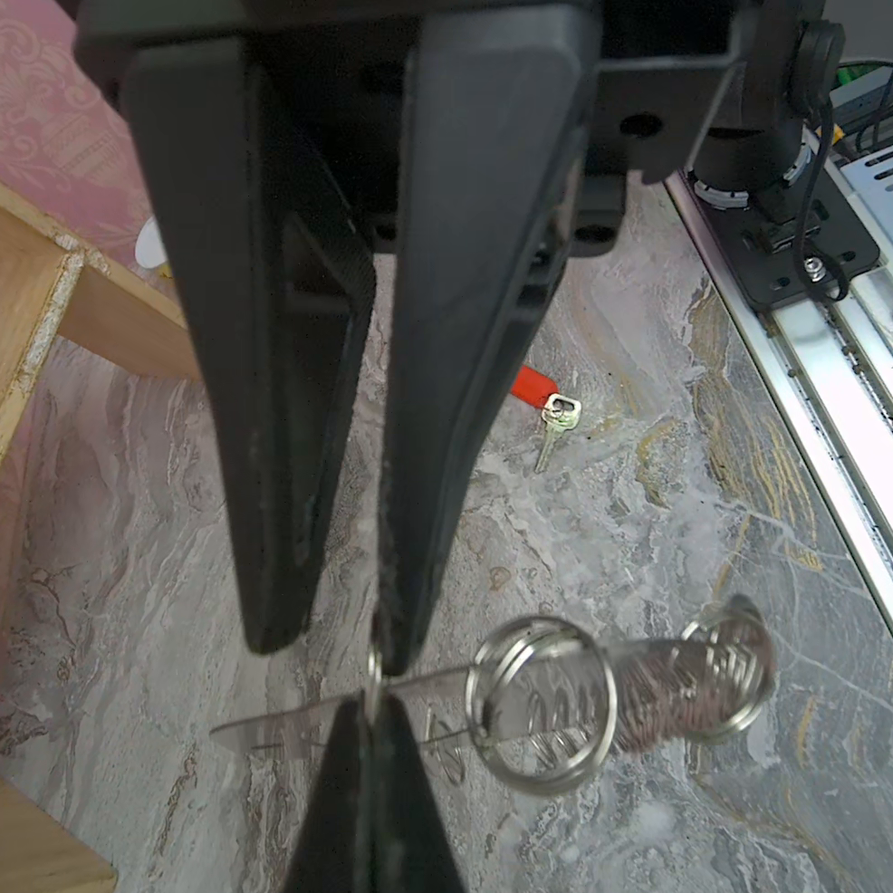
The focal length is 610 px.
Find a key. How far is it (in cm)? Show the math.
Location: (558, 410)
Endpoints: (536, 463), (568, 398)
Apparent size = sqrt((568 - 536)^2 + (463 - 398)^2) = 72 px
Physical size: about 4.7 cm
Distance from the camera = focal length * physical size / apparent size = 610 * 4.7 / 72 = 39.8 cm
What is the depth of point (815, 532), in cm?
32.8
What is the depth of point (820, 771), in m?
0.293
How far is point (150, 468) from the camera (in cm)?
60.9
